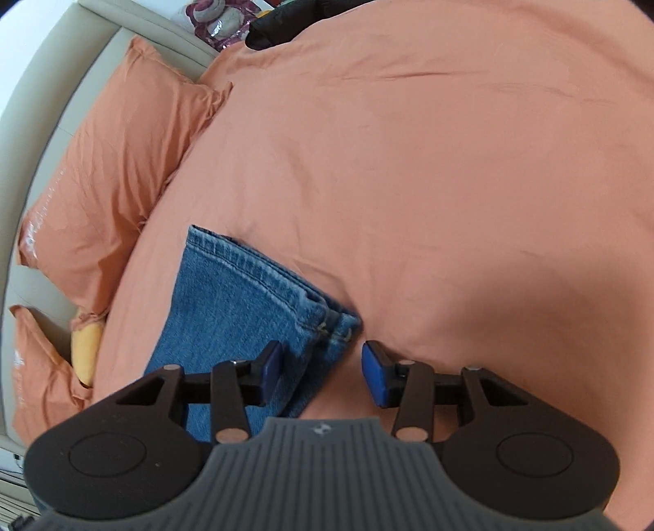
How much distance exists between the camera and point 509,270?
107 mm

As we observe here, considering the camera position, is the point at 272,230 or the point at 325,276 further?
the point at 272,230

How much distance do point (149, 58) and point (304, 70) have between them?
544mm

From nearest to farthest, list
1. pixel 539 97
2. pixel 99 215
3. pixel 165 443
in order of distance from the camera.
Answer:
pixel 165 443, pixel 539 97, pixel 99 215

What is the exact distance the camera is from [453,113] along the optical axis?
150 mm

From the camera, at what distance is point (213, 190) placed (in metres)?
0.333

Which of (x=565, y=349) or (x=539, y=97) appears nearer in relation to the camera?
(x=565, y=349)

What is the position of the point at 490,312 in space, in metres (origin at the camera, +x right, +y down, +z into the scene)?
(0.065, 0.016, 0.107)

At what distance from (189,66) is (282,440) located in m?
0.974

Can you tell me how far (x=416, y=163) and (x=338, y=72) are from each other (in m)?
0.168

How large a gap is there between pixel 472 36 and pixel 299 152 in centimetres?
17.4

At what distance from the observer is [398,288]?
5.47 inches

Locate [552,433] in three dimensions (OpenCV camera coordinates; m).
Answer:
(0.051, 0.036, 0.046)

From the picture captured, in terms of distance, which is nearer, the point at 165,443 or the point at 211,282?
the point at 165,443

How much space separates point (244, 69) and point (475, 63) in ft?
1.735

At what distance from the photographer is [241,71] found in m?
0.527

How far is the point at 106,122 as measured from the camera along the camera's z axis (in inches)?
18.70

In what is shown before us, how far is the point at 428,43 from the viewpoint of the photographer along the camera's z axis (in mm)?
185

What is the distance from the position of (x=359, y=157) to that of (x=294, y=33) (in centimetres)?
39.8

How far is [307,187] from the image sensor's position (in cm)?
21.1

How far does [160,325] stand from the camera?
1.019 ft

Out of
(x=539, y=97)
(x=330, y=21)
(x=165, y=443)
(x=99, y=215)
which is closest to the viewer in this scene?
(x=165, y=443)

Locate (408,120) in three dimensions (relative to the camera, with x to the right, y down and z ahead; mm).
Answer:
(53, -96, 171)
